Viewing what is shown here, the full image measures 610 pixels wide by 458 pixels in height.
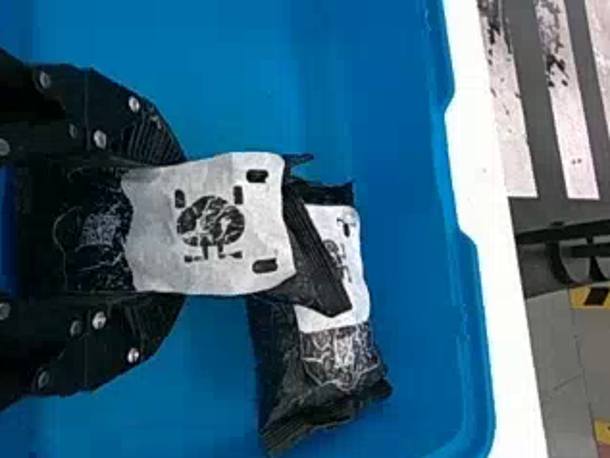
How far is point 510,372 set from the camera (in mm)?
362

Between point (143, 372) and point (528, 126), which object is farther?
point (528, 126)

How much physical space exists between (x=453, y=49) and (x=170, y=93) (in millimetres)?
281

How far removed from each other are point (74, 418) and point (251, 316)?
0.089 meters

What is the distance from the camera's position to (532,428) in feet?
1.209

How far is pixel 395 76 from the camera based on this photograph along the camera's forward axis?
258 millimetres

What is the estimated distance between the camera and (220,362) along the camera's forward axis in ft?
0.716

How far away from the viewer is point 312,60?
28.0cm

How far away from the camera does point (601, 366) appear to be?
1.863m

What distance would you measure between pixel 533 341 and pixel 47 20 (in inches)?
77.70

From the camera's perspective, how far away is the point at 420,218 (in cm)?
24.2

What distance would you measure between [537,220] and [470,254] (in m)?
1.953

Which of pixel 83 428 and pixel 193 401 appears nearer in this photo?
pixel 83 428

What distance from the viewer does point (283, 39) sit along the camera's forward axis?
0.274 metres

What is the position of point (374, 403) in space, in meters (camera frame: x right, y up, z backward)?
(0.041, -0.103, -0.245)

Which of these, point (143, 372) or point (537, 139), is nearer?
point (143, 372)

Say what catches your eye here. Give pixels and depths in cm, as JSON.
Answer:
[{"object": "white-labelled black packet", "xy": [208, 224], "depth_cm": 15.2}]

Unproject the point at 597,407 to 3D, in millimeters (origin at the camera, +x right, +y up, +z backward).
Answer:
(1366, -832, -1888)
